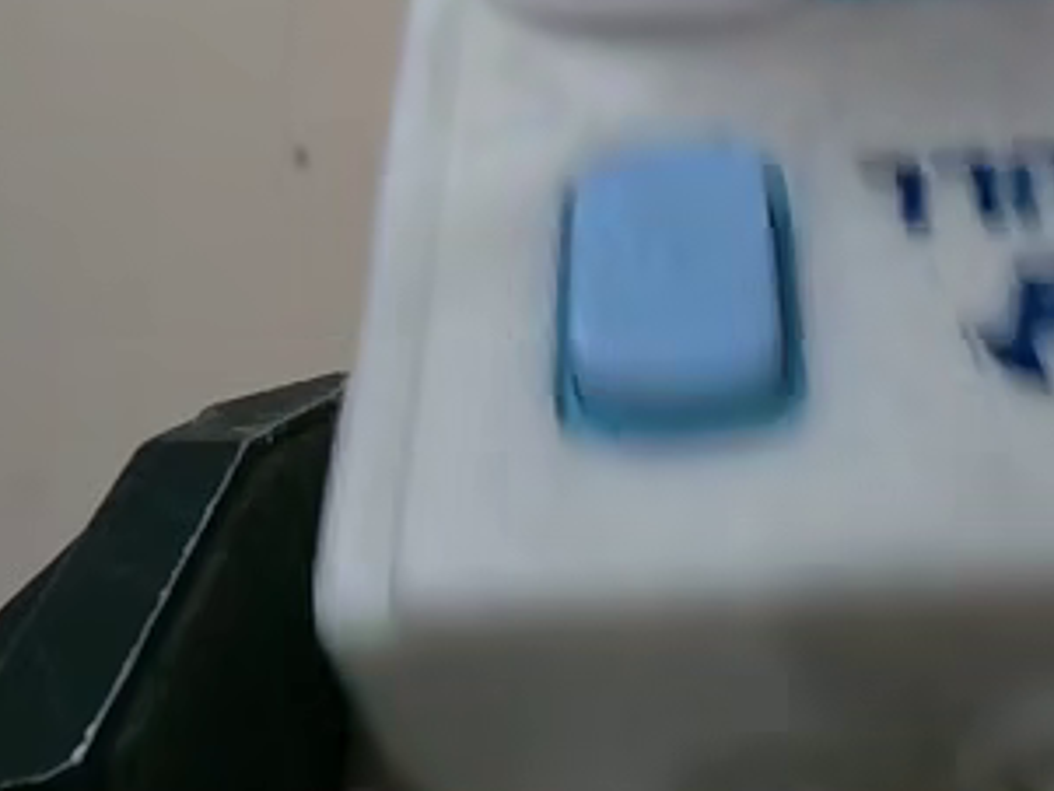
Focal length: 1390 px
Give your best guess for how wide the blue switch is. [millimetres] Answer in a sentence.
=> The breadth of the blue switch is about 13 mm.
